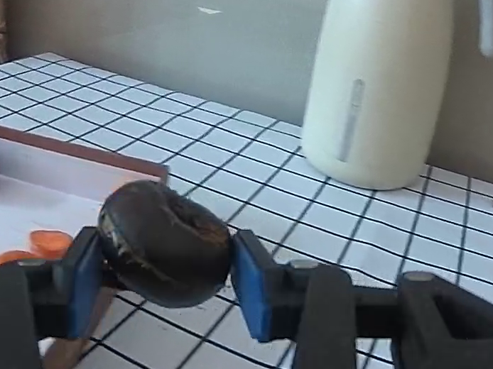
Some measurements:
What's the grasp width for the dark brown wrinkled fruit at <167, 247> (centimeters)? 3.7 cm
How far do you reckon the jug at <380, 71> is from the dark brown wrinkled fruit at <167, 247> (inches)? 14.6 in
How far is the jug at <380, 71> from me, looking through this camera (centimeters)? 43.9 cm
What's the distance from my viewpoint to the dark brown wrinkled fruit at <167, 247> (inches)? 5.0 in
